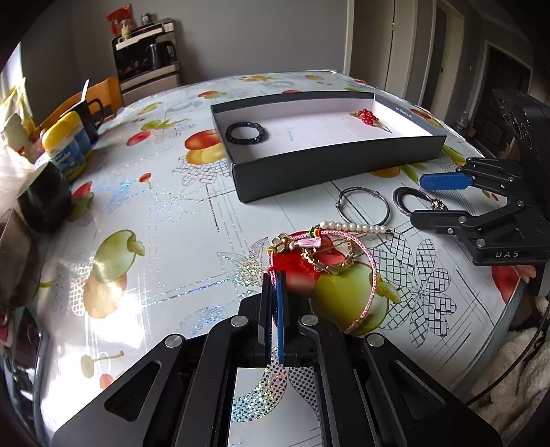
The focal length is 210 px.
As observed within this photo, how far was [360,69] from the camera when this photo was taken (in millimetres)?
1604

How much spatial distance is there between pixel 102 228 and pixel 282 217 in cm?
18.5

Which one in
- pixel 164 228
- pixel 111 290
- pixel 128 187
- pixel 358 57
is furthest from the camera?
pixel 358 57

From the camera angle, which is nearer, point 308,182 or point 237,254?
point 237,254

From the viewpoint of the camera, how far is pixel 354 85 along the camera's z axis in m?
0.493

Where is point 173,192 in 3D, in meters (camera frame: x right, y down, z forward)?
(-0.102, -0.036, 0.194)

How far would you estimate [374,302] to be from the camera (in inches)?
4.72

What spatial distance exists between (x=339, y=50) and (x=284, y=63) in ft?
1.663

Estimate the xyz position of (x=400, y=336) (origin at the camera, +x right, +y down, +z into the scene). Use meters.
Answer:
(0.079, 0.069, 0.103)

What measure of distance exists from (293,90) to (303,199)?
14.52 inches

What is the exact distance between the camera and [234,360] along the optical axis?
0.066 m

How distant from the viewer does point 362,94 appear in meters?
0.299

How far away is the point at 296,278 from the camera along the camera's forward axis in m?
0.134

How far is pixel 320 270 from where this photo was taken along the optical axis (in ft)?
0.441

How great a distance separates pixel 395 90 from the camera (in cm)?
173.9

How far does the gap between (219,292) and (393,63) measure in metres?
2.678

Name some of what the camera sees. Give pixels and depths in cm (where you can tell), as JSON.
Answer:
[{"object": "pink woven cord bracelet", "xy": [366, 272]}, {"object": "black beaded bracelet", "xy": [245, 133]}, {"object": "shallow black cardboard box", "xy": [330, 165], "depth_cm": 17.8}]

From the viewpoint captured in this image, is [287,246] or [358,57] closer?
[287,246]
